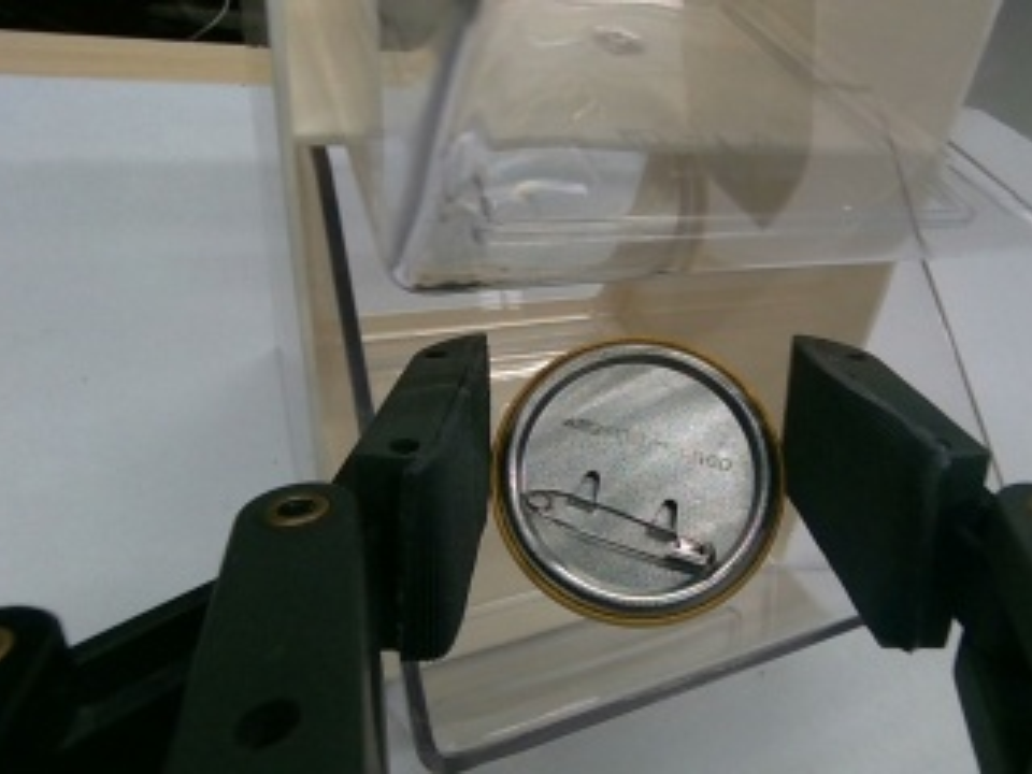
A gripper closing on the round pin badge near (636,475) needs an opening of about 0.042m.
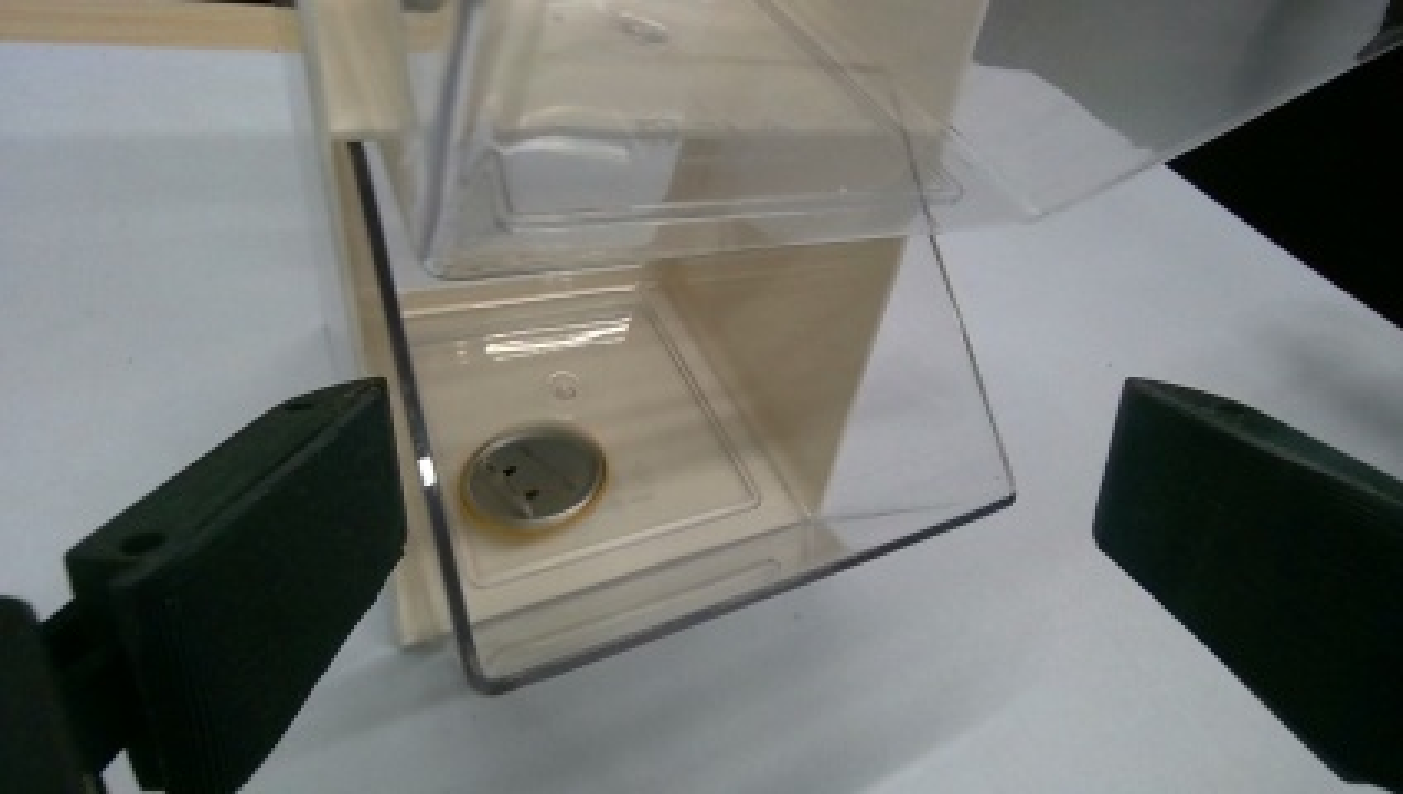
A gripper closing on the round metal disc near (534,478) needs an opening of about 0.043m.
